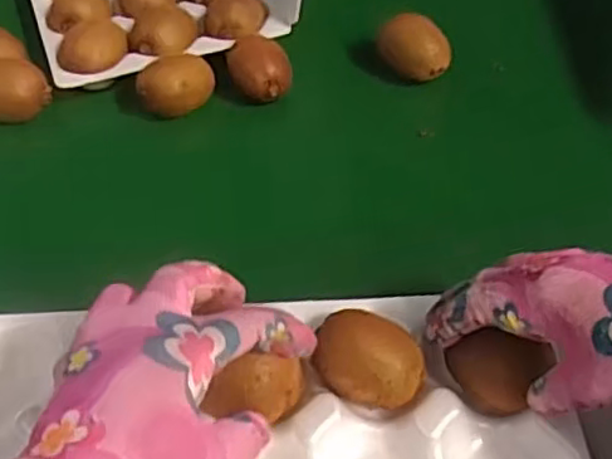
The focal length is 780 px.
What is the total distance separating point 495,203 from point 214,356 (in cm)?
44.8

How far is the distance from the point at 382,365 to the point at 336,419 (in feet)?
0.132

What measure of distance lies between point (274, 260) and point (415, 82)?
22.3cm

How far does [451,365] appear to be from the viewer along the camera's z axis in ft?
1.480

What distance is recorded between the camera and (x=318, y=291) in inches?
30.51

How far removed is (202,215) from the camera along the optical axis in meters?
0.766

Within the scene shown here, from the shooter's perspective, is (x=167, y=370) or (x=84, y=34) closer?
(x=167, y=370)

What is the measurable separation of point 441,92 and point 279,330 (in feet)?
1.409

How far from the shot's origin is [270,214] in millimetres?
771

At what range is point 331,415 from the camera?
0.434 m

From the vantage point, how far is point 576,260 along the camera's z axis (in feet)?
1.304

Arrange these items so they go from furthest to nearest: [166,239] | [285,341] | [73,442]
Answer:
[166,239] → [285,341] → [73,442]

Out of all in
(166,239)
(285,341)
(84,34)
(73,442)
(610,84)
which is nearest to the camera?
(73,442)

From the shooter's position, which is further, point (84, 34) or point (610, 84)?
point (610, 84)

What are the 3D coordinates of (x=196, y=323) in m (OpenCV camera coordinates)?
(-0.047, 0.040, 0.332)

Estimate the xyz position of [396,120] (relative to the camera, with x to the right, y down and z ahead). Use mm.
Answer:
(85, -103, 733)

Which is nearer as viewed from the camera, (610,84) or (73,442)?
(73,442)

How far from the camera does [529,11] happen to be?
0.763 meters

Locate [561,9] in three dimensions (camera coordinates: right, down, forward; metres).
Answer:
(0.304, -0.262, 0.933)

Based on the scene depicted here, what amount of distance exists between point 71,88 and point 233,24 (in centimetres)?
15.7

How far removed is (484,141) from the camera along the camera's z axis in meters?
0.708

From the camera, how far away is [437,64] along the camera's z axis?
682mm
